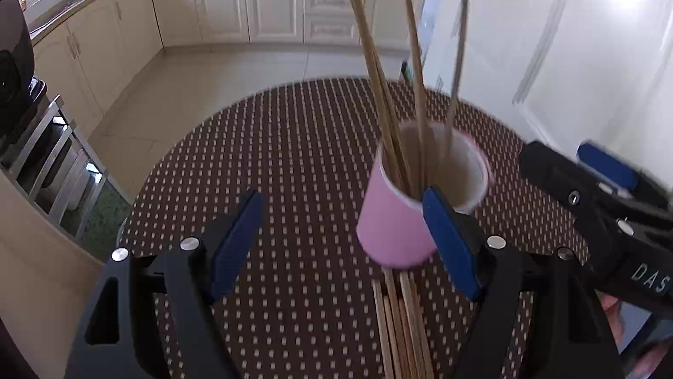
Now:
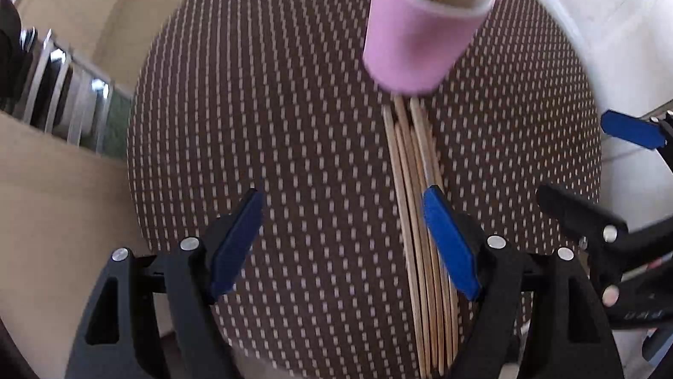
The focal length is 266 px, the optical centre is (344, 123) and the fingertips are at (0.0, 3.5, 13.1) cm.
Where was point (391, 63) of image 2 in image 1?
[383, 242]
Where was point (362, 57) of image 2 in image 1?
[356, 230]
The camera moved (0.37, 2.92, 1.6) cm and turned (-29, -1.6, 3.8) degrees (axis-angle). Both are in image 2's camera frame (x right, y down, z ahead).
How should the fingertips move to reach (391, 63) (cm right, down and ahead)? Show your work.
In image 1: (383, 242)
Lens distortion: too large to triangulate
Estimated depth ~ 18.7 cm
Right of the camera = (x - centre x) * depth / focal length = (391 - 344) * 18.7 / 266 = 3.3 cm
Down from the camera = (y - centre y) * depth / focal length = (63 - 123) * 18.7 / 266 = -4.2 cm
Offset = (right, down, depth) - fingertips = (3.3, -4.2, 18.7) - (0.0, 3.5, 13.1) = (3.3, -7.7, 5.6) cm
If I closed now, would that point be between the fingertips? no
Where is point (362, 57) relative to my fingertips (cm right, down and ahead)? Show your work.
In image 1: (356, 230)
Lens distortion: too large to triangulate
Estimated depth ~ 21.7 cm
Right of the camera ~ 1.5 cm
Down from the camera ~ -5.6 cm
Offset = (right, down, depth) - fingertips = (1.5, -5.6, 21.7) - (0.0, 3.5, 13.1) = (1.5, -9.1, 8.6) cm
If I closed now, would that point be between the fingertips? no
